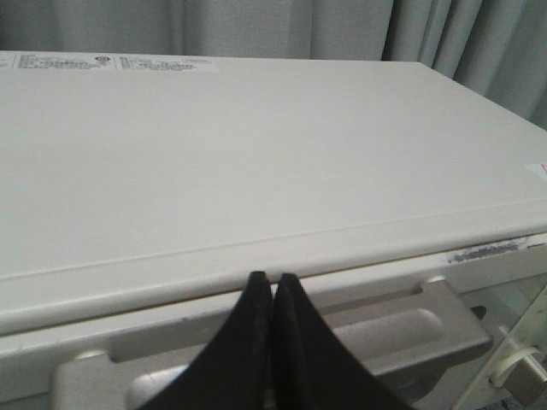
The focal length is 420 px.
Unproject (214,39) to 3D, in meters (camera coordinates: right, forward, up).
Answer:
(-0.053, 0.383, 0.134)

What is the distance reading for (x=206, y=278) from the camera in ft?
0.373

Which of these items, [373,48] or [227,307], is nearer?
[227,307]

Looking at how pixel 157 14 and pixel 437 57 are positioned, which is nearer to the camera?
pixel 157 14

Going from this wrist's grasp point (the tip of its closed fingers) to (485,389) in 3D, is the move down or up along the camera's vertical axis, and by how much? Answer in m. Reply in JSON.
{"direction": "down", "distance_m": 0.090}

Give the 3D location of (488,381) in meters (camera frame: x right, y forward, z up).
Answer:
(0.130, 0.257, -0.117)

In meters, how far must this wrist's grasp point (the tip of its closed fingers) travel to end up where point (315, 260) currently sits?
0.020

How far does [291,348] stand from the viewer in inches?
3.07

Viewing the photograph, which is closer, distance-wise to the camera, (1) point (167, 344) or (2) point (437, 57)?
(1) point (167, 344)

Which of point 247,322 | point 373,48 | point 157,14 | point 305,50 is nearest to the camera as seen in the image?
point 247,322

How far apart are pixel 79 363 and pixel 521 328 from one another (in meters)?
0.222

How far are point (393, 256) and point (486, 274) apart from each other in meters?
0.047

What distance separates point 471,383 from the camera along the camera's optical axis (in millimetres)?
251

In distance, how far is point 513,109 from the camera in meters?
0.623

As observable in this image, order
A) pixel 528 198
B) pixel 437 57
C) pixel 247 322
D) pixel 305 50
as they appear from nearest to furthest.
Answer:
pixel 247 322 < pixel 528 198 < pixel 305 50 < pixel 437 57

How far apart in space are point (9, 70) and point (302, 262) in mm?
196

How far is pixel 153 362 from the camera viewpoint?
10.2 centimetres

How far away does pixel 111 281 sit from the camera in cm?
10.8

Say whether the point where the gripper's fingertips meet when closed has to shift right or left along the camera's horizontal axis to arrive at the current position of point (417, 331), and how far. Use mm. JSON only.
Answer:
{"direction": "right", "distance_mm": 42}

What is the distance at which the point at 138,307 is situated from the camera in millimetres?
109

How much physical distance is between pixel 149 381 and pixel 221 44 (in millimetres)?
338

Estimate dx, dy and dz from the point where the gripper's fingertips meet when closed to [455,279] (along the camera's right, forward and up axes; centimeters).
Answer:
(6.6, 3.6, 0.0)

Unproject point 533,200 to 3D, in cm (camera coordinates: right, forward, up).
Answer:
(11.0, 18.1, -0.5)

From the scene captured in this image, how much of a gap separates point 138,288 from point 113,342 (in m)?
0.014

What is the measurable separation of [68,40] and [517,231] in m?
0.346

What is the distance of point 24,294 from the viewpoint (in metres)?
0.101

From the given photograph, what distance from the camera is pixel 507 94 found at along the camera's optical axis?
1.979ft
